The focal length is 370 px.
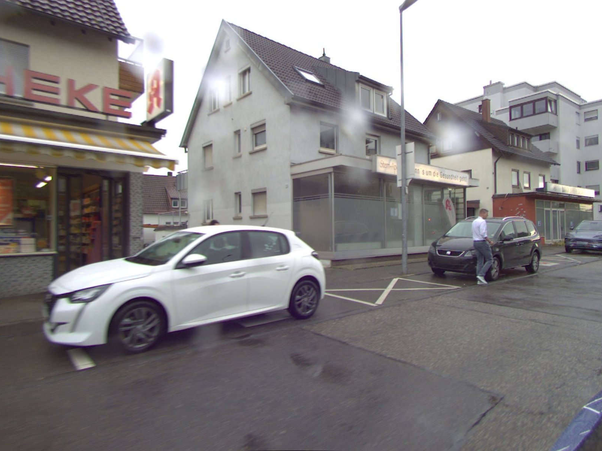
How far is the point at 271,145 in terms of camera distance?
14869mm

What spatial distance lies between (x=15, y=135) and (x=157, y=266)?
419 cm

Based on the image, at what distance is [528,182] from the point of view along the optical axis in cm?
3001

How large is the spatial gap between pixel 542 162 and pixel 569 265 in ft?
65.5

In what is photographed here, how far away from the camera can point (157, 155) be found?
6.50 metres

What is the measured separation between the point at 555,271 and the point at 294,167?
9.10 m

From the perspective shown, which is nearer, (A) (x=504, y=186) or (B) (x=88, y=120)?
(B) (x=88, y=120)

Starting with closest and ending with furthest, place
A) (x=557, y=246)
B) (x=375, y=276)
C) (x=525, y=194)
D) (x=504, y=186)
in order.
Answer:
(x=375, y=276) → (x=557, y=246) → (x=525, y=194) → (x=504, y=186)

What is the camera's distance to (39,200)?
14.4 metres

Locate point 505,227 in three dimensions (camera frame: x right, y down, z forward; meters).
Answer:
(6.29, 0.05, 11.59)

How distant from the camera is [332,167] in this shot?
40.4 feet

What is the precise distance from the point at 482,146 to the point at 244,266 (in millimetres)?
25280

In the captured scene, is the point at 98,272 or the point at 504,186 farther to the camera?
the point at 504,186

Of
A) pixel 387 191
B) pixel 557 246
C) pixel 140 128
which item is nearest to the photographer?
pixel 140 128

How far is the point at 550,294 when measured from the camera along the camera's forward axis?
8.05m

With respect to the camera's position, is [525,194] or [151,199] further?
[151,199]

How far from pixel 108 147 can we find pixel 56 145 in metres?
0.73

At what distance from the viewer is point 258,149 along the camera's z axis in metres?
15.5

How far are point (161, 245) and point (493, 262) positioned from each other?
8.04 metres

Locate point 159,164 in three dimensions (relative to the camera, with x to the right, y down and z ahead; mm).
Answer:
(-2486, -1037, 6522)

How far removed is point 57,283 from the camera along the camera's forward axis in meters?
4.37

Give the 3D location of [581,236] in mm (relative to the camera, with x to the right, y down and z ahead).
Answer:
(14050, 535, 18974)

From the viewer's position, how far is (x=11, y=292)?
6.87m
